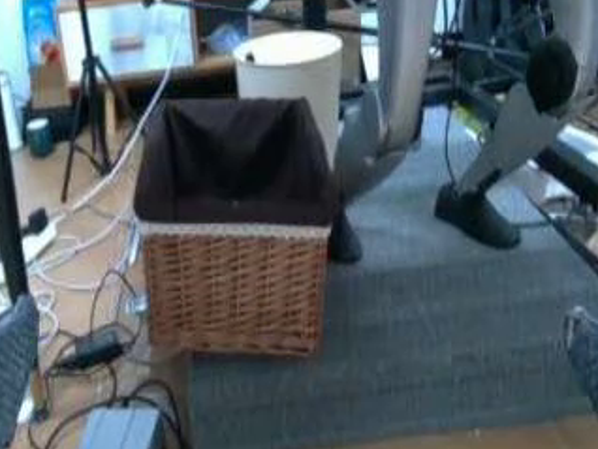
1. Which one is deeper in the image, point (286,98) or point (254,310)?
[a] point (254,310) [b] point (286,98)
b
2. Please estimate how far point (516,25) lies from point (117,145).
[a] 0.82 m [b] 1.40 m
b
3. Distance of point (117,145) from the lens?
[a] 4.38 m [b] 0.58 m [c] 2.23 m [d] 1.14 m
c
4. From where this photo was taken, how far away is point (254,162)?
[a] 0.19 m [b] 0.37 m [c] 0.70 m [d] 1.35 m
d
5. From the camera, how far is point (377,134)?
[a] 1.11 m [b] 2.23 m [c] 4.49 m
a
